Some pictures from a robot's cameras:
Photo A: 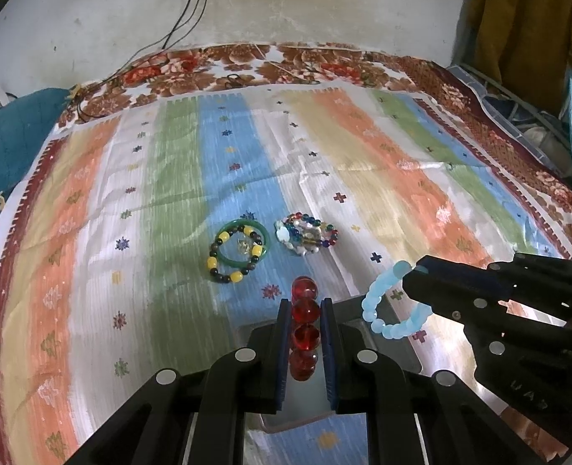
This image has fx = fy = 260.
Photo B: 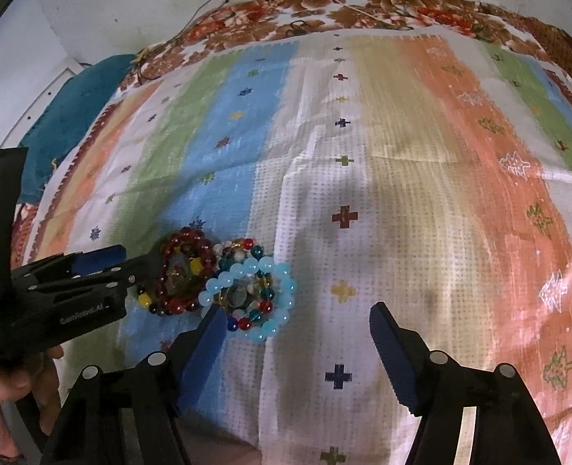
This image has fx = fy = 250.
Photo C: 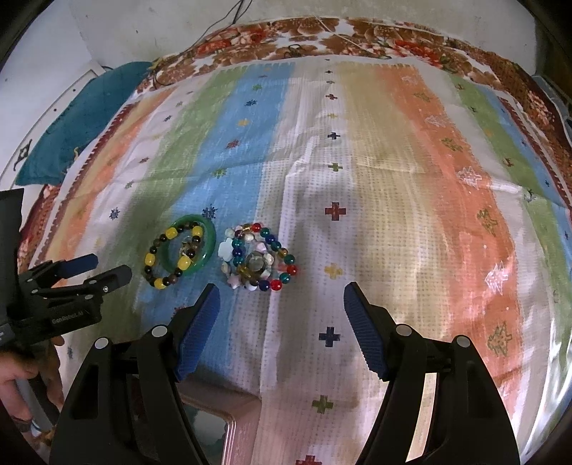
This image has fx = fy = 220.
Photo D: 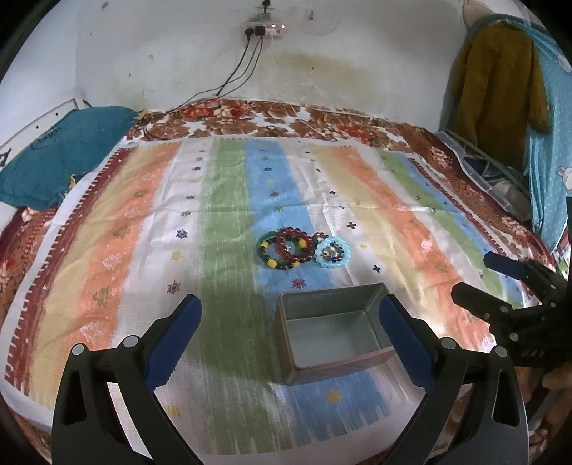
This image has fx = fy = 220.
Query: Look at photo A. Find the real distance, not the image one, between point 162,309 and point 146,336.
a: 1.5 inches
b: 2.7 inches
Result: a
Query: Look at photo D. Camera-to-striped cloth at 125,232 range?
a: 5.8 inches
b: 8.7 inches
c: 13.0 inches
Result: c
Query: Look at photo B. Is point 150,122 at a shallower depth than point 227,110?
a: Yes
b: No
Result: b
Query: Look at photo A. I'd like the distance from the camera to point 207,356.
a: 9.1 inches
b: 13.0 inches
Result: a
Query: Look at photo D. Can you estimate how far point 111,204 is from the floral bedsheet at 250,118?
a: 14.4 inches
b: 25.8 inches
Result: b
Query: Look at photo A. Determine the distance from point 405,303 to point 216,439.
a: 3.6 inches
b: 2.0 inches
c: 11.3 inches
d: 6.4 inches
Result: c
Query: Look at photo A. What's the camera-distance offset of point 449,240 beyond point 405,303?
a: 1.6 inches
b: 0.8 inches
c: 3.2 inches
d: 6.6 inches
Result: c
